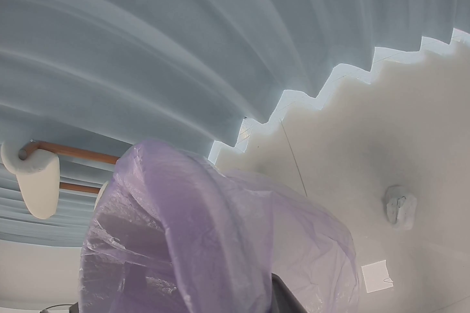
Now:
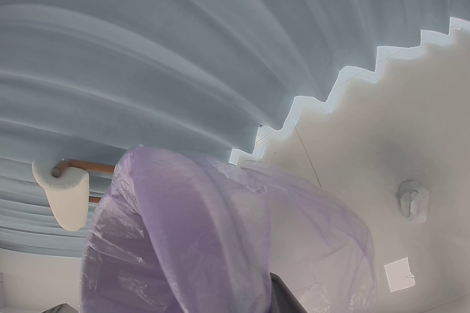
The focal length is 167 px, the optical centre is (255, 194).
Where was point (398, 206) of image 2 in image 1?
[383, 212]
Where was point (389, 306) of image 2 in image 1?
[368, 312]
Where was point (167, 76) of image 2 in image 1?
[149, 56]
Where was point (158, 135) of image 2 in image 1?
[135, 120]
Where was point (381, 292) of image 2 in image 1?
[360, 297]
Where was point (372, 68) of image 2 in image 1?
[367, 68]
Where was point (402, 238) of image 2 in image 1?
[385, 244]
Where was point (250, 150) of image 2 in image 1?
[232, 143]
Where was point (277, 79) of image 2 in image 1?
[267, 70]
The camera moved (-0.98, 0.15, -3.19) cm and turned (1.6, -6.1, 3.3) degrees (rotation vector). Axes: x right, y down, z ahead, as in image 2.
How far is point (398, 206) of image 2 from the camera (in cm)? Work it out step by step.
In image 1: (383, 212)
Lens distortion: too large to triangulate
Depth ≈ 37.2 cm
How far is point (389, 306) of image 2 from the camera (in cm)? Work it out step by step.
In image 1: (368, 312)
Lens distortion: too large to triangulate
Depth ≈ 33.6 cm
